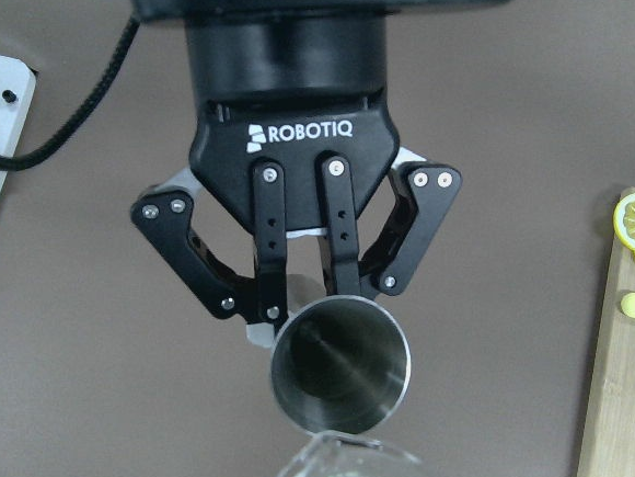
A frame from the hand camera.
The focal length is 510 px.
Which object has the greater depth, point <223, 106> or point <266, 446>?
point <266, 446>

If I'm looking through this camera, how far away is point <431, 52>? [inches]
~20.3 inches

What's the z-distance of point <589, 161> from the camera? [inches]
~19.7 inches

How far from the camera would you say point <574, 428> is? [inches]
~17.8 inches

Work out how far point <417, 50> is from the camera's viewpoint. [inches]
~20.3 inches

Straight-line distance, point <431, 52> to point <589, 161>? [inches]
~7.4 inches

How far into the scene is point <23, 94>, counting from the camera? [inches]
~18.6 inches

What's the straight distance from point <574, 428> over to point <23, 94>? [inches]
~23.2 inches

